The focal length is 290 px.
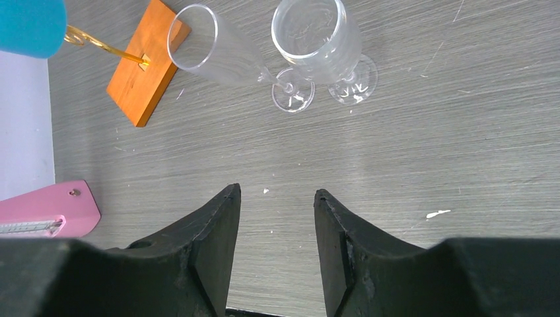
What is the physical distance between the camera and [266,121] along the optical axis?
0.438 m

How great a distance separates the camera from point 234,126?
0.463 meters

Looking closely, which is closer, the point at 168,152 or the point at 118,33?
the point at 168,152

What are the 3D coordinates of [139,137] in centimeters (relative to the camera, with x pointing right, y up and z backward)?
(-28.2, 4.4, -56.2)

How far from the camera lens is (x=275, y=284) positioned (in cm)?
43.2

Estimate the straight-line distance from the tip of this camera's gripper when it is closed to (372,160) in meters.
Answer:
0.253

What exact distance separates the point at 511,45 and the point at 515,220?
190 mm

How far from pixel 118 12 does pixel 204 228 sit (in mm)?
676

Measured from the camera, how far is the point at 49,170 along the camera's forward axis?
2.314ft

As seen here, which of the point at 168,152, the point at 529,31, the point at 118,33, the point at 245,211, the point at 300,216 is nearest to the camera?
the point at 529,31

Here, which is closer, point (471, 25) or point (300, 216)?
point (471, 25)

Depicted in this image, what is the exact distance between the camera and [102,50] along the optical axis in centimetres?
61.4

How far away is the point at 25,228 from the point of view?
52.7cm

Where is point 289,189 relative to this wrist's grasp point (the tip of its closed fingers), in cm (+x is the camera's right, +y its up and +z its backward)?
(1.5, -2.7, -27.2)

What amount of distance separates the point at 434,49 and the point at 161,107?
45.6 cm

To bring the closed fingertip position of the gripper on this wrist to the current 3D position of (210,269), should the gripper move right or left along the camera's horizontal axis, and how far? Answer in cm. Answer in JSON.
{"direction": "left", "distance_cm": 1.9}

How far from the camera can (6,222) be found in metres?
0.500

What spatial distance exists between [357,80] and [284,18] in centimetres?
17.5

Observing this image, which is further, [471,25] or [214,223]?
[471,25]

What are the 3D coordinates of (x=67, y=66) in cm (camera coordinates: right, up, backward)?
(-51.0, 22.1, -67.1)

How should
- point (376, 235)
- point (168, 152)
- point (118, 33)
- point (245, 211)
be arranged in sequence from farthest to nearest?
point (118, 33), point (168, 152), point (245, 211), point (376, 235)

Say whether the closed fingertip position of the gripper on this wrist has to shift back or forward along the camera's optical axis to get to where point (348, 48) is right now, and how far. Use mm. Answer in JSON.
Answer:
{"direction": "forward", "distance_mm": 83}

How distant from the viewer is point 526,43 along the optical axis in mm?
302

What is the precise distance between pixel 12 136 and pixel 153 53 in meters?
0.481

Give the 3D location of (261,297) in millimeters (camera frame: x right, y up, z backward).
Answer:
(-32, -215, -443)

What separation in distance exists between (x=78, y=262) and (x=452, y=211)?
14.77 inches

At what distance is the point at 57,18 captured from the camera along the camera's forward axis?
0.292m
